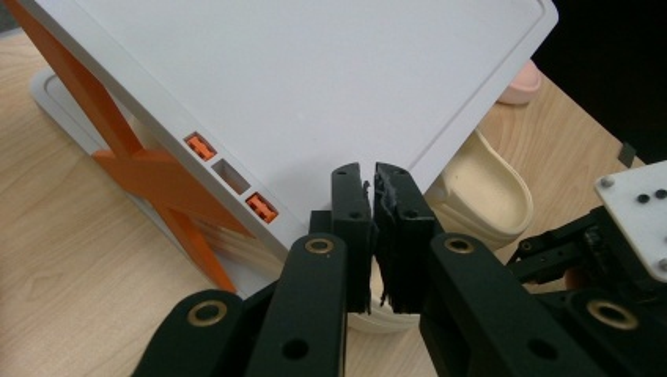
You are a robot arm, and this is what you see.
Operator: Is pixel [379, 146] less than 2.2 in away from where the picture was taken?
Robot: Nope
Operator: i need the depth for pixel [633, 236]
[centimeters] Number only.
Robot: 17.8
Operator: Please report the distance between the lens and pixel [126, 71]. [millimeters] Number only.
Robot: 105
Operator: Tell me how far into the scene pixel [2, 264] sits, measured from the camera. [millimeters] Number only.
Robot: 214
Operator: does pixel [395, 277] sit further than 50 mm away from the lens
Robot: Yep
